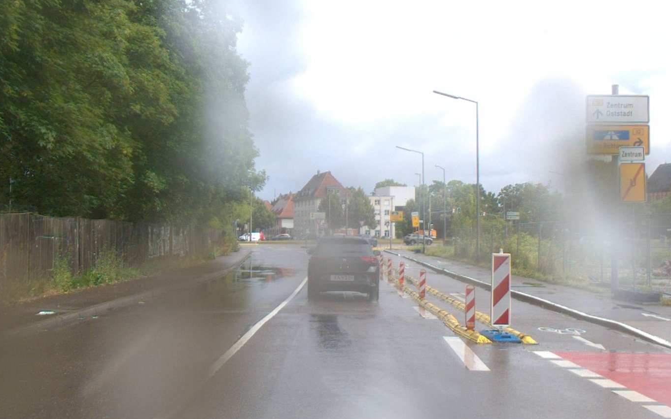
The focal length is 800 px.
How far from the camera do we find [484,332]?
12.2 meters

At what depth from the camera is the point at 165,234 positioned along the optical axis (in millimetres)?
35972

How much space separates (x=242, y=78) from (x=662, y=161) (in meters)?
26.9

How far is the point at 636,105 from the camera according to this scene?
66.4ft

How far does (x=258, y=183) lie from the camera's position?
1626 inches

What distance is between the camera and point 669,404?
25.2 ft

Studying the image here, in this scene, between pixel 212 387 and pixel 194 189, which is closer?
pixel 212 387

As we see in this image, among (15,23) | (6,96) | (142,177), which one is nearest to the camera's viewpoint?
(15,23)

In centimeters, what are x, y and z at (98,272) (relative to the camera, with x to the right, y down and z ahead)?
(-721, 182, 2407)

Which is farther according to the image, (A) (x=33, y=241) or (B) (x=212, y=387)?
(A) (x=33, y=241)

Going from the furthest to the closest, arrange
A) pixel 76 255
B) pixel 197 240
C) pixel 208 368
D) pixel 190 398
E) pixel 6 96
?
pixel 197 240, pixel 76 255, pixel 6 96, pixel 208 368, pixel 190 398

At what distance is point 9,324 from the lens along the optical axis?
14003 millimetres

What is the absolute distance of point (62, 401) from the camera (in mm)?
7508

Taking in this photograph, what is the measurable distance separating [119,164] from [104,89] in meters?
3.97

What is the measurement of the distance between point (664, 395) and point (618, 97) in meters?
13.7

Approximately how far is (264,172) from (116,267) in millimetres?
17903

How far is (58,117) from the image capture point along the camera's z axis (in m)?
15.5

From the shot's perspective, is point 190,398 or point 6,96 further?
point 6,96

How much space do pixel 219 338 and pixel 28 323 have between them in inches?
173

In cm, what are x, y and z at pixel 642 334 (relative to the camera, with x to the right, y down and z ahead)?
(497, 193, 1289)

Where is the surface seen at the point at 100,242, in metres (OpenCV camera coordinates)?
(-7.76, 1.04, 26.22)

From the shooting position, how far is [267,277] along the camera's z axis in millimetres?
18651

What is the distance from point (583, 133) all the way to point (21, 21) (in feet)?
45.1
